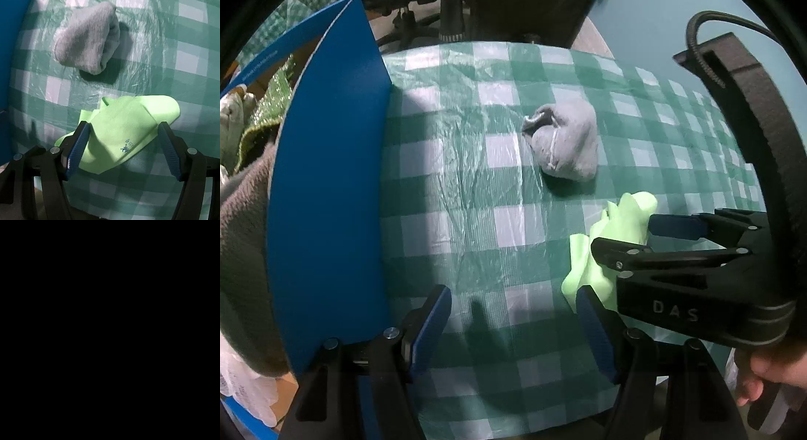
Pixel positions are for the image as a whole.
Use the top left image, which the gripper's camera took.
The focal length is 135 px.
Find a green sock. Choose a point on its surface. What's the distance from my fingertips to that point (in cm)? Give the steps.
Where the fingertips would meet: pixel (124, 128), depth ≈ 12.9 cm
Green sock: pixel (126, 130), depth ≈ 11.1 cm
Ahead = object depth - fingertip depth = 11.1 - 12.9 = -1.8 cm
Right of the fingertips ≈ 0.2 cm
Down from the fingertips ≈ -0.3 cm
Total distance = sqrt(ahead^2 + right^2 + down^2) = sqrt((-1.8)^2 + 0.2^2 + (-0.3)^2) = 1.8 cm
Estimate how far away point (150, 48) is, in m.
0.13
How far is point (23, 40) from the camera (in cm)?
15.0
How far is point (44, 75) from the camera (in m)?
0.14
